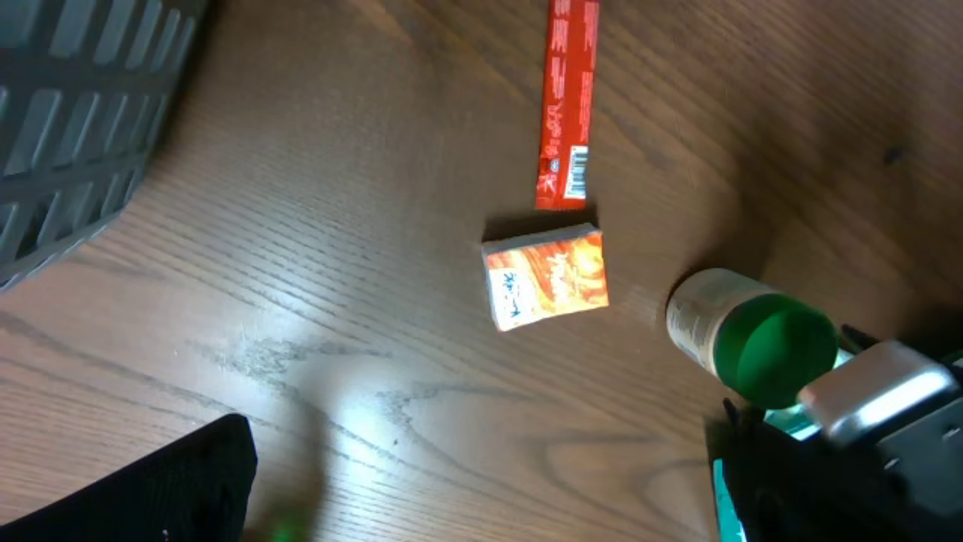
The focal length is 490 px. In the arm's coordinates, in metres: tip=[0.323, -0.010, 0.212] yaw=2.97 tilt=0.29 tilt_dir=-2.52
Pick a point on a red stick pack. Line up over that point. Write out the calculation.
Red stick pack: pixel (566, 27)
Going straight down, the gripper lands at: (412, 237)
Gap right in the picture ≈ 0.090 m
Gap up in the picture ≈ 0.122 m
Picture right, in the arm's axes = (cos(yaw), sin(yaw)) = (cos(2.97), sin(2.97)) = (-0.985, 0.171)
Picture up, in the arm's axes = (-sin(yaw), cos(yaw)) = (-0.171, -0.985)
Move = gap right × picture right + gap up × picture up = 0.090 × (-0.985, 0.171) + 0.122 × (-0.171, -0.985) = (-0.110, -0.105) m
New position = tip + move = (0.323, -0.010) + (-0.110, -0.105) = (0.213, -0.115) m
Distance to move = √((-0.110)² + (-0.105)²) = 0.152 m
Lined up to begin with (within 0.02 m)? 0.152 ≥ 0.02, so no
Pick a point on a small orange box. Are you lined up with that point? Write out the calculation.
Small orange box: pixel (543, 265)
Going straight down, the gripper lands at: (412, 237)
Gap right in the picture ≈ 0.075 m
Gap up in the picture ≈ -0.013 m
Picture right, in the arm's axes = (cos(yaw), sin(yaw)) = (cos(2.97), sin(2.97)) = (-0.985, 0.171)
Picture up, in the arm's axes = (-sin(yaw), cos(yaw)) = (-0.171, -0.985)
Move = gap right × picture right + gap up × picture up = 0.075 × (-0.985, 0.171) + (-0.013) × (-0.171, -0.985) = (-0.072, 0.026) m
New position = tip + move = (0.323, -0.010) + (-0.072, 0.026) = (0.251, 0.016) m
Distance to move = √((-0.072)² + 0.026²) = 0.077 m
Lined up (within 0.02 m)? 0.077 ≥ 0.02, so no
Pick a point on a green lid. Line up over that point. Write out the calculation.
Green lid: pixel (777, 344)
Going straight down, the gripper lands at: (412, 237)
Gap right in the picture ≈ 0.196 m
Gap up in the picture ≈ -0.050 m
Picture right, in the arm's axes = (cos(yaw), sin(yaw)) = (cos(2.97), sin(2.97)) = (-0.985, 0.171)
Picture up, in the arm's axes = (-sin(yaw), cos(yaw)) = (-0.171, -0.985)
Move = gap right × picture right + gap up × picture up = 0.196 × (-0.985, 0.171) + (-0.050) × (-0.171, -0.985) = (-0.185, 0.083) m
New position = tip + move = (0.323, -0.010) + (-0.185, 0.083) = (0.138, 0.073) m
Distance to move = √((-0.185)² + 0.083²) = 0.203 m
Lined up to begin with (within 0.02 m)? 0.203 ≥ 0.02, so no
